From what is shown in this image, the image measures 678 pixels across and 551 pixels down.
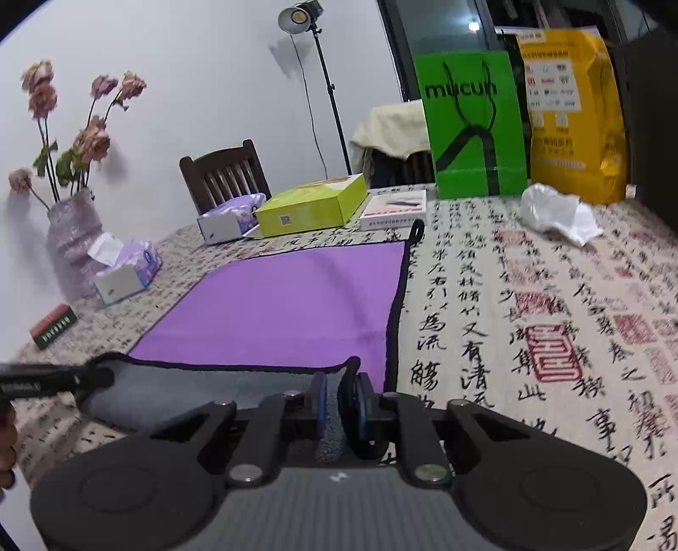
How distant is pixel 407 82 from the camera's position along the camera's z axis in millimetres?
1539

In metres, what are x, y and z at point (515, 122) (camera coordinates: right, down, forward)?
(0.289, -0.304, 0.398)

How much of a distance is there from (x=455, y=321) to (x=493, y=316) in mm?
31

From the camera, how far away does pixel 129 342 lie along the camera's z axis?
0.313 metres

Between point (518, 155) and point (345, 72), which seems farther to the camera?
point (345, 72)

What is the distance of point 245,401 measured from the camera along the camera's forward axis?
17.4 cm

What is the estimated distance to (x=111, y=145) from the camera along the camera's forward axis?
0.641 m

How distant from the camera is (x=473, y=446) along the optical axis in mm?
63

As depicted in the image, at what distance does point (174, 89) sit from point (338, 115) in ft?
3.247

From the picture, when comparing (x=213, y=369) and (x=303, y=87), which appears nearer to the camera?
(x=213, y=369)

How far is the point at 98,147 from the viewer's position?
0.411 metres

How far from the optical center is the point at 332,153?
1.670m

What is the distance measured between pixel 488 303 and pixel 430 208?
28.9 centimetres

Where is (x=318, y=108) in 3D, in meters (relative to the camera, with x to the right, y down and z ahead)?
(-0.123, -1.122, 1.540)

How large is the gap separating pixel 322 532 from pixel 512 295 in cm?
24.5

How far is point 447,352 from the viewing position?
0.198m

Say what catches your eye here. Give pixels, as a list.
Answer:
- small red box (53, 326)

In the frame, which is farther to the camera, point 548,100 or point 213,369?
point 548,100
